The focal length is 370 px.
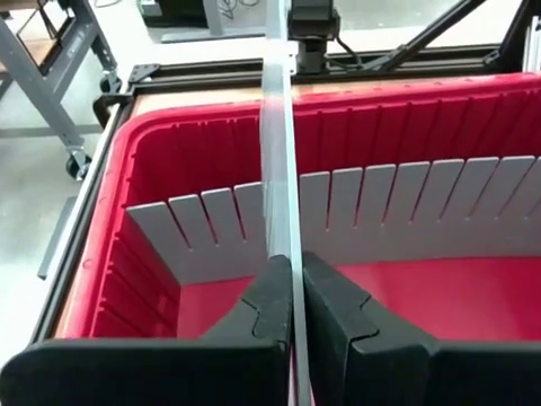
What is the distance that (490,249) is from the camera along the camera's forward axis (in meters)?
0.47

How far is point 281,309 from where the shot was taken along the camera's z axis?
0.07 metres

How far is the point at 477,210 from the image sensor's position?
0.42 metres

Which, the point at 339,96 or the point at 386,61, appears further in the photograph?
the point at 386,61

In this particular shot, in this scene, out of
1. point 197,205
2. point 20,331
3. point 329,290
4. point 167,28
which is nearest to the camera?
point 329,290

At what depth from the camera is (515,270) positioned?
477 millimetres

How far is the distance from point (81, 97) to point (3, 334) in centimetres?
128.0

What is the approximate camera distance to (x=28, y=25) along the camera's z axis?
1.48 meters

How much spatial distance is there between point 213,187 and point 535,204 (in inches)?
14.78

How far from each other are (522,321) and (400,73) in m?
0.47

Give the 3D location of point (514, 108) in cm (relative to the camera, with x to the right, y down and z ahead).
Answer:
(27.1, -10.4, 40.7)

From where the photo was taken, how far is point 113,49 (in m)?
2.27

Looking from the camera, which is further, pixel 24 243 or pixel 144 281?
pixel 24 243

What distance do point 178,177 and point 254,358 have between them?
431mm

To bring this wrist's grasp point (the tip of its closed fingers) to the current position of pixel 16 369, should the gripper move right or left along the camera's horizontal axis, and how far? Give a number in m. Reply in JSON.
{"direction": "left", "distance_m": 0.032}

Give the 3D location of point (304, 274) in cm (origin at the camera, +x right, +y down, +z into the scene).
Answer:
(0.8, 1.7, 8.9)

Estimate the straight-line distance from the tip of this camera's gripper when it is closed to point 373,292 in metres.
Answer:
0.40

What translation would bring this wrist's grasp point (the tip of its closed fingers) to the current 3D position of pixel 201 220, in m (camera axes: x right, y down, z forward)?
(-0.082, -0.001, 0.277)

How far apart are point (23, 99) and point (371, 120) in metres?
2.39

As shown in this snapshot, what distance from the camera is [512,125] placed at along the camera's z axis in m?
0.42

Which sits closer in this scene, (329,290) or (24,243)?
(329,290)

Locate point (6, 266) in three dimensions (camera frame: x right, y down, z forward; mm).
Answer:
(-1106, 267, 1486)

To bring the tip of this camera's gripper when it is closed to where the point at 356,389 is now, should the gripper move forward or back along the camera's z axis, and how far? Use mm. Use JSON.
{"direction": "back", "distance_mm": 52}

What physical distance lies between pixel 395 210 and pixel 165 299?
0.928 feet

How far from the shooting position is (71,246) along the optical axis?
537 mm

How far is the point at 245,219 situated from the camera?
0.39 meters

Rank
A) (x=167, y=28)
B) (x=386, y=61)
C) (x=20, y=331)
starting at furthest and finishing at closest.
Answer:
(x=167, y=28) > (x=20, y=331) > (x=386, y=61)
